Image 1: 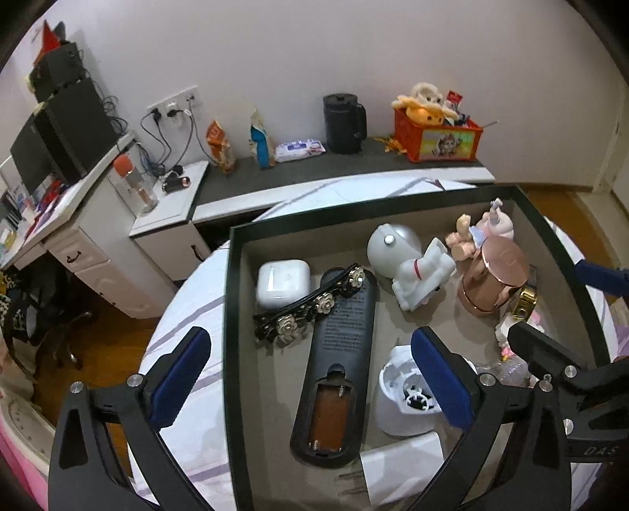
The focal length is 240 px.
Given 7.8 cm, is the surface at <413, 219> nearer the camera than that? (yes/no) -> no
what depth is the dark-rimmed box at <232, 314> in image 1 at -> The camera is separated from the dark-rimmed box at <232, 314> in image 1 by 14.5 cm.
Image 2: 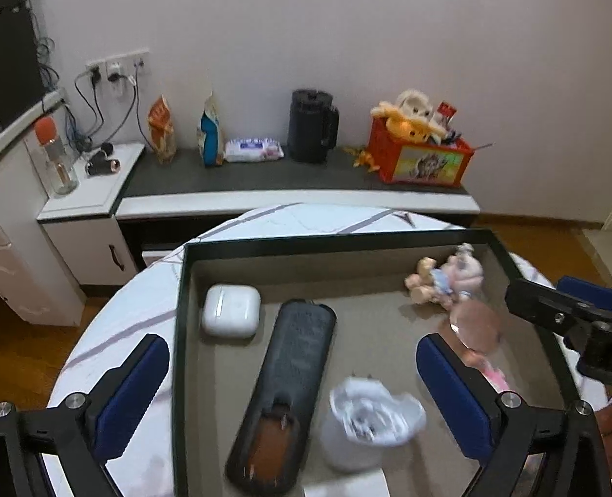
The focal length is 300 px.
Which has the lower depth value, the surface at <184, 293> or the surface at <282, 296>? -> Of the surface at <184, 293> and the surface at <282, 296>, the lower depth value goes to the surface at <184, 293>.
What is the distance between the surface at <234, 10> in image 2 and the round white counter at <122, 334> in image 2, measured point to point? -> The actual distance between the surface at <234, 10> in image 2 and the round white counter at <122, 334> in image 2 is close to 91.9 cm.
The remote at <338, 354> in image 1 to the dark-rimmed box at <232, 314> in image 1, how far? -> From the remote at <338, 354> in image 1 to the dark-rimmed box at <232, 314> in image 1 it is 7.3 cm.
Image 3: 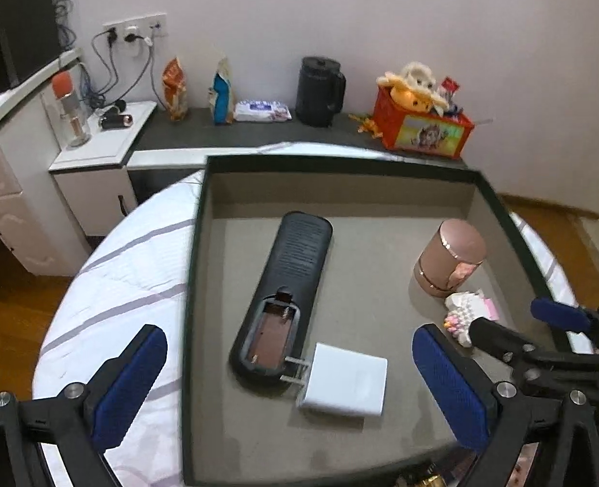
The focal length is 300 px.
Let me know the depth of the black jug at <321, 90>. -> In this image, the depth of the black jug at <321, 90> is roughly 85.5 cm.
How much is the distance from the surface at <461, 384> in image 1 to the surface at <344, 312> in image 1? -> The surface at <461, 384> in image 1 and the surface at <344, 312> in image 1 are 11.1 cm apart.
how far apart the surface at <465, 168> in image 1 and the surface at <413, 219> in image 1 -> A straight line from the surface at <465, 168> in image 1 to the surface at <413, 219> in image 1 would be 84.0 cm long.
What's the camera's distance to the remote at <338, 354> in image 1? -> The z-distance from the camera to the remote at <338, 354> in image 1 is 15.0 cm.
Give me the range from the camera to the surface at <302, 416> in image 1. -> The camera sees the surface at <302, 416> in image 1 at a depth of 12.9 cm.
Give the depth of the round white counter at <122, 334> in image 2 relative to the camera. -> The round white counter at <122, 334> in image 2 sits 20.4 cm from the camera.
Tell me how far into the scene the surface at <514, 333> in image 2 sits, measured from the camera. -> As far as I can tell, the surface at <514, 333> in image 2 is 21.8 cm from the camera.
